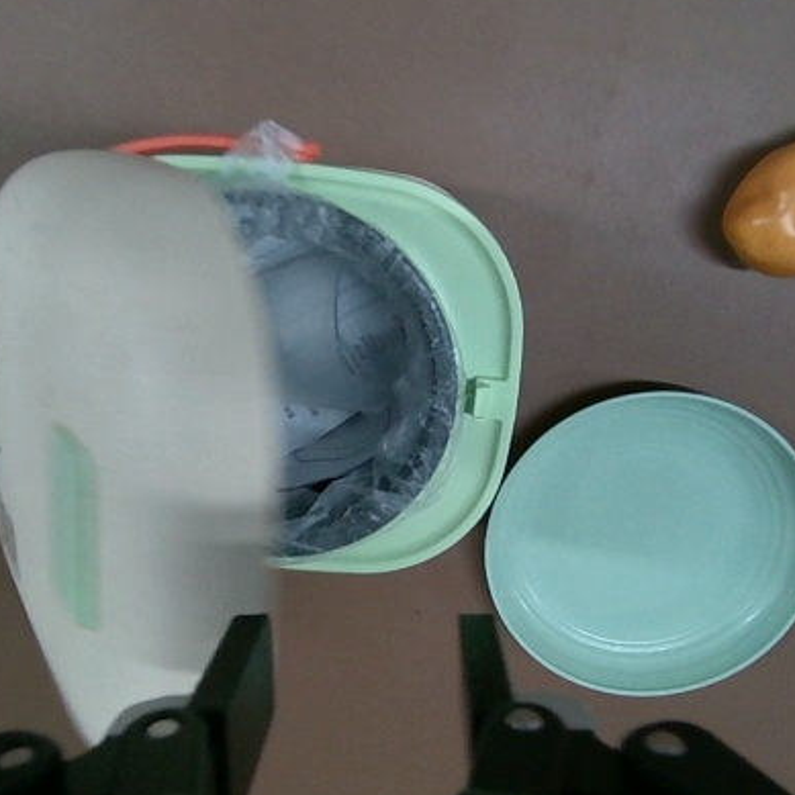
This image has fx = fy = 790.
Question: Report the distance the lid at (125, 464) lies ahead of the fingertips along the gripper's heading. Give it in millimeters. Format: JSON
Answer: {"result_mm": 31}

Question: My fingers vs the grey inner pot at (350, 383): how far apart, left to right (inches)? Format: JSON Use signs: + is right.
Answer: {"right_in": -0.6}

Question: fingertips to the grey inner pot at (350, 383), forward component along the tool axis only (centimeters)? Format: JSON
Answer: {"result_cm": 13.8}

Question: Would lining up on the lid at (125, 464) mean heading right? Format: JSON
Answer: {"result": false}

